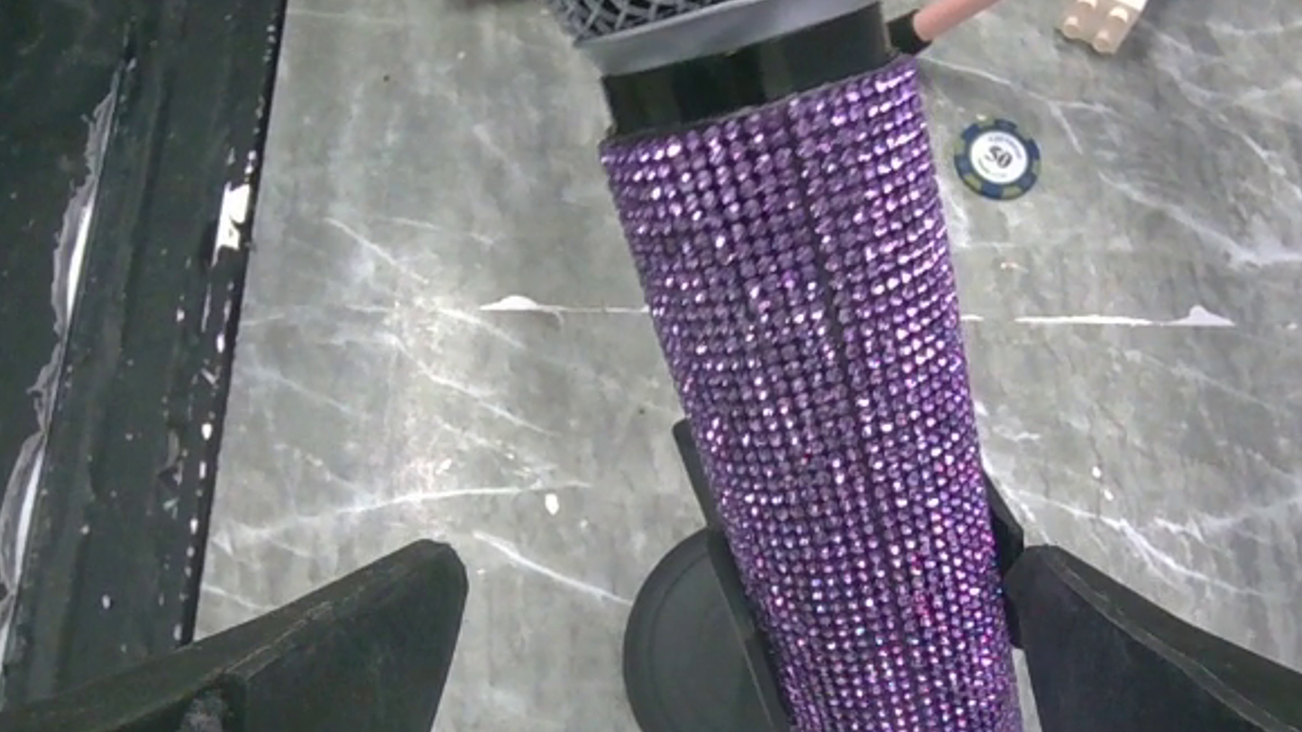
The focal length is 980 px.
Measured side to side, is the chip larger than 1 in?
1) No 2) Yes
2

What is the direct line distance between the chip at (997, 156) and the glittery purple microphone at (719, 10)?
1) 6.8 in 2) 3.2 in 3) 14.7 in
3

